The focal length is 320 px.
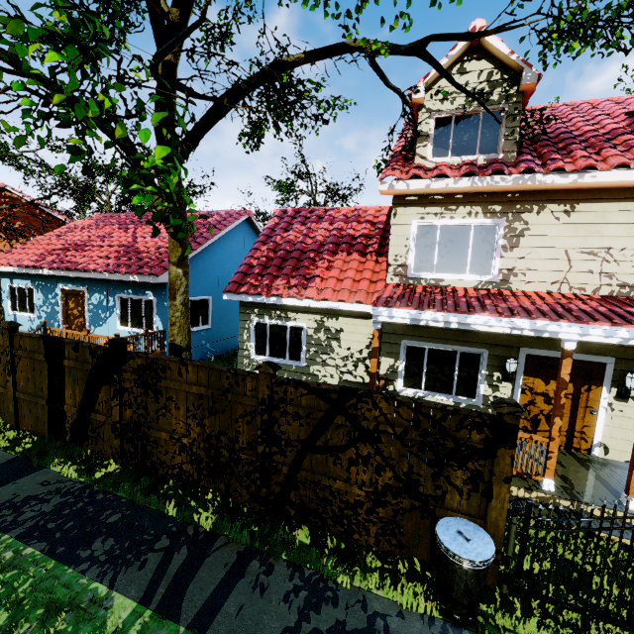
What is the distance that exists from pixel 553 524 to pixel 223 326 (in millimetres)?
13164

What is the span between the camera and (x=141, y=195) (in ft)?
11.0

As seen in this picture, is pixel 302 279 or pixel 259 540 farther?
pixel 302 279

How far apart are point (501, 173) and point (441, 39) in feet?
9.62

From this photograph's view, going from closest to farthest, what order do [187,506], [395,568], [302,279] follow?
[395,568] → [187,506] → [302,279]

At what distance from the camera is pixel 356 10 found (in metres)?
4.67

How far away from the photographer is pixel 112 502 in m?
5.51

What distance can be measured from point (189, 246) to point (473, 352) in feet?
22.6

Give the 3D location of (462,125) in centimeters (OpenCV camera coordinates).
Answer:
(333, -440, 727)

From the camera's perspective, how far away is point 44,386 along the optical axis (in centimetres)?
711

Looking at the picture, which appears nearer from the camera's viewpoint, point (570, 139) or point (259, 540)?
point (259, 540)

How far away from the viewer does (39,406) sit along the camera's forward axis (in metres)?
7.24

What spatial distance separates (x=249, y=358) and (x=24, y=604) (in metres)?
7.45

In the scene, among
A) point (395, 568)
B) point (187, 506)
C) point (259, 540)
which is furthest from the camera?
point (187, 506)

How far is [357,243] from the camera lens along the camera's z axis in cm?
1052

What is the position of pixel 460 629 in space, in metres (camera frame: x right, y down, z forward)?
(1.71, 3.73, 3.79)

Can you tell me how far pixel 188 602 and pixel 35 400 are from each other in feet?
19.9

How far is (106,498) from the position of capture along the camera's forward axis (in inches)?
220

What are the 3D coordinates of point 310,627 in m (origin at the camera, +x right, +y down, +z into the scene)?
(-0.08, 3.65, 3.72)

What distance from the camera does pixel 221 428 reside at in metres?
5.52

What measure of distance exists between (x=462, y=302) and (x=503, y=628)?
484cm

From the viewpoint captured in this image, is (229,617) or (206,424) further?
(206,424)

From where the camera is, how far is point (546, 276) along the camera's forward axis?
697 cm
